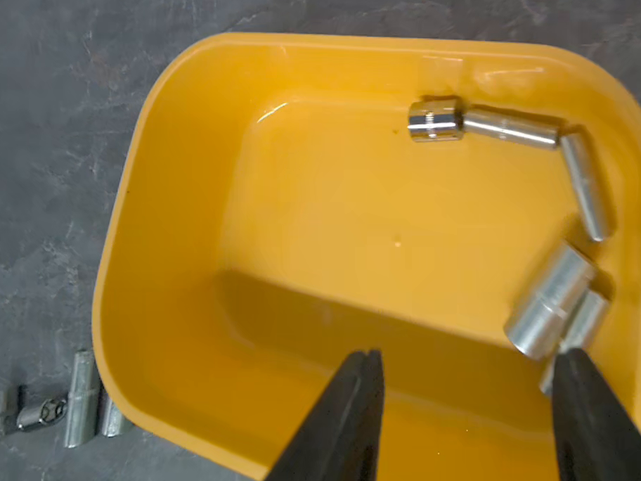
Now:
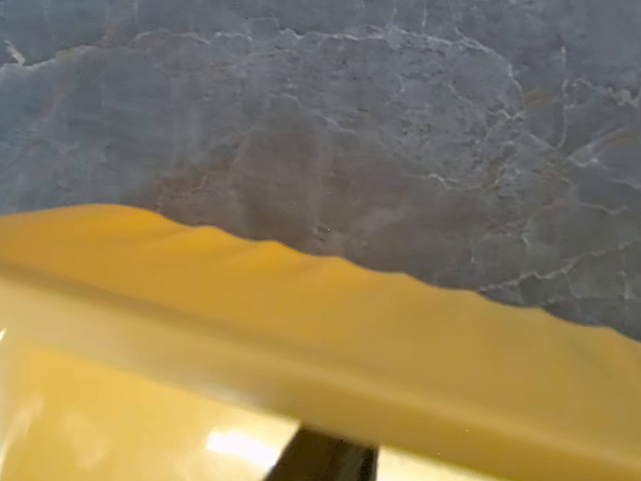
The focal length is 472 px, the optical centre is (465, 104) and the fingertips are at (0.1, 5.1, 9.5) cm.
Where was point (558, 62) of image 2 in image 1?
[466, 3]
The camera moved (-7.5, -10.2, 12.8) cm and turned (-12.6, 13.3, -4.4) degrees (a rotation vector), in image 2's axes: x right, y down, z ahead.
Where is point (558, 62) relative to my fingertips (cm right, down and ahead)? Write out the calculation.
Same point in image 1: (466, 3)
Lens distortion: small
With the camera's turn undone = (466, 3) rotated by (12.6, -13.3, 4.4) degrees = (363, -122)
Parallax in x = 363 - 558 = -195 px
Pixels from centre = 363 - 465 = -102 px
Depth = (focal length × move right - pixels from centre × move ahead) / parallax = (472 × (-7.5) - (-102) × 12.8) / (-195) = (-3540 - (-1305.6)) / (-195) = -2234.4 / (-195) = 11.5 cm
Right of the camera = (x - centre x) × depth / focal length = (558 - 465) × 11.5 / 472 = 2.3 cm
Down from the camera = (y - centre y) × depth / focal length = (62 - 104) × 11.5 / 472 = -1.0 cm
Offset = (right, down, depth) - fingertips = (2.3, -1.0, 11.5) - (0.1, 5.1, 9.5) = (2.2, -6.1, 2.0) cm
Would the fingertips close on that exact spot? no
